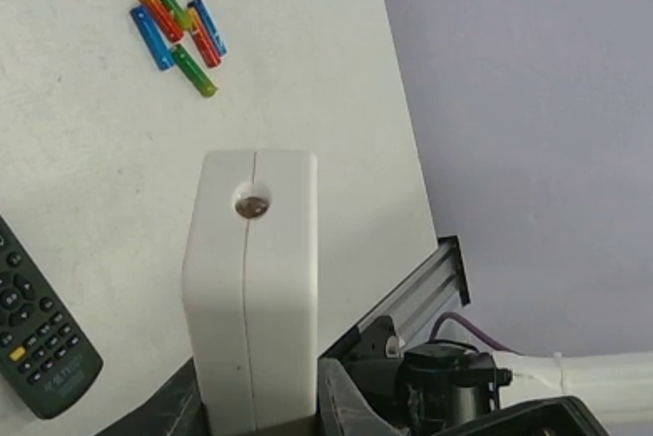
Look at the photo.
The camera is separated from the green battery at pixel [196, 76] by 0.465 m.
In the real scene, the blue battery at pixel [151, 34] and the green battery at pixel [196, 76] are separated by 0.045 m, point to point.
